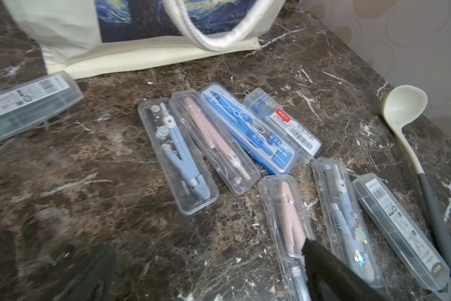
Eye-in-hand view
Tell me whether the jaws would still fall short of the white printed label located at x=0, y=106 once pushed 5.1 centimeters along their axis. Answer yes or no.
yes

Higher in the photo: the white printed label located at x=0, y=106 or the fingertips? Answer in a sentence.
In the photo, the white printed label located at x=0, y=106 appears higher than the fingertips.

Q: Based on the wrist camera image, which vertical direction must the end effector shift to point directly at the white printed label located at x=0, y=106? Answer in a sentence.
Aiming the end effector at the white printed label located at x=0, y=106 requires, in the camera image, a move up.

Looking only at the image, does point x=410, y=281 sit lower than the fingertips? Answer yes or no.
Yes.

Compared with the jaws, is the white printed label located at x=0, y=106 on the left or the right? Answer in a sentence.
For alignment with the white printed label located at x=0, y=106, the direction of travel is left.

